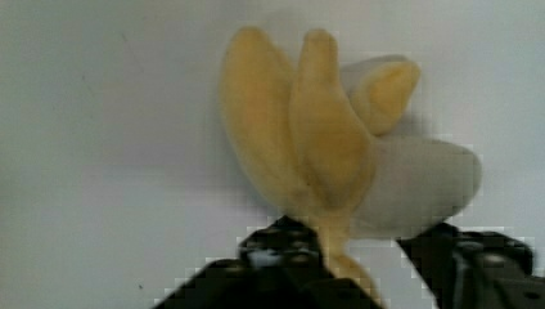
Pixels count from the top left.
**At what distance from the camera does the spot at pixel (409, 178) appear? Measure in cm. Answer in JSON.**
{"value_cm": 15.9}

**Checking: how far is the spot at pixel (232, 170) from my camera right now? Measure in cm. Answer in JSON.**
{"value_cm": 18.2}

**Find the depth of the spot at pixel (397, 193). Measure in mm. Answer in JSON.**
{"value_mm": 158}

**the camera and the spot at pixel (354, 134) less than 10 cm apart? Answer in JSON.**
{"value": false}

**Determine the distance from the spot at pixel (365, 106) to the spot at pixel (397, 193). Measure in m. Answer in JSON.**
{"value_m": 0.043}

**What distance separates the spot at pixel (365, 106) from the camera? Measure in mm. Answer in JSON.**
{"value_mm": 178}

